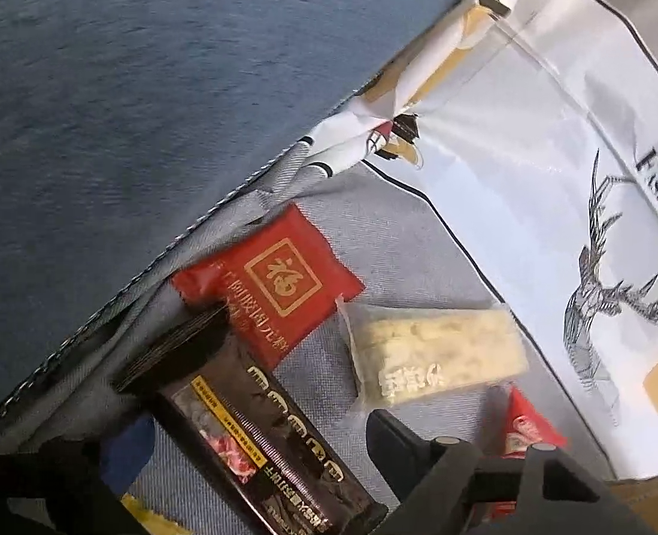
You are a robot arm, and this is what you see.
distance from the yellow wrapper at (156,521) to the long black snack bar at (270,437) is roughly 2.1 inches
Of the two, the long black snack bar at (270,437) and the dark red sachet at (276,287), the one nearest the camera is the long black snack bar.
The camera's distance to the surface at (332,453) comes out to 6.5 inches.
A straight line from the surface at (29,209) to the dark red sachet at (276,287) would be 5.8 inches long.
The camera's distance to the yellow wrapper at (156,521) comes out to 5.1 inches.
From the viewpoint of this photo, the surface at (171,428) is 5.7 inches away.
